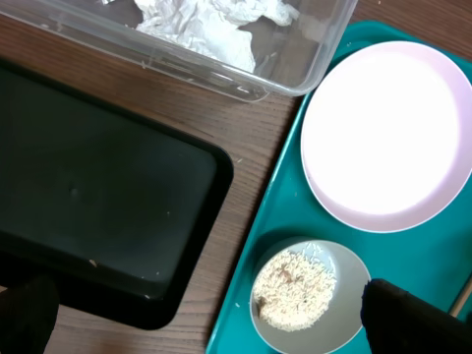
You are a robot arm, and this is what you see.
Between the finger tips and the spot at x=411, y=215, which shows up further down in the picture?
The finger tips
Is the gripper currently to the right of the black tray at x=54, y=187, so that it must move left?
Yes
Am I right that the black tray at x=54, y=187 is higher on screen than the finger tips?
Yes
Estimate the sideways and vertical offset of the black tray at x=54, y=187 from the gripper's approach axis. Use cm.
left 15.2 / down 7.2
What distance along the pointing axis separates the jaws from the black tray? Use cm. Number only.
20.2
